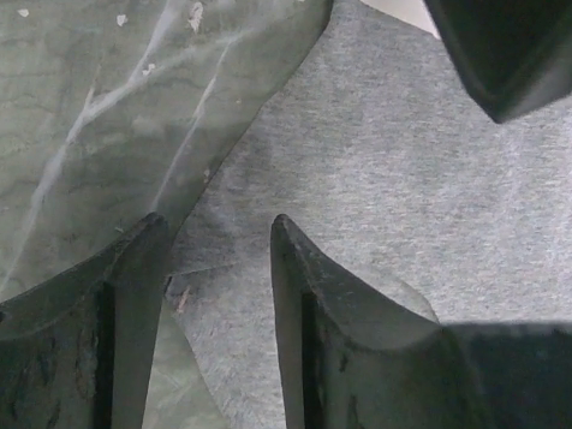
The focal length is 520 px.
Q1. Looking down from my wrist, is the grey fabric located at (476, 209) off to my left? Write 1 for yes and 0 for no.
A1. 0

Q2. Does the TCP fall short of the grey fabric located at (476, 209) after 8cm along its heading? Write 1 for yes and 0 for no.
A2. 0

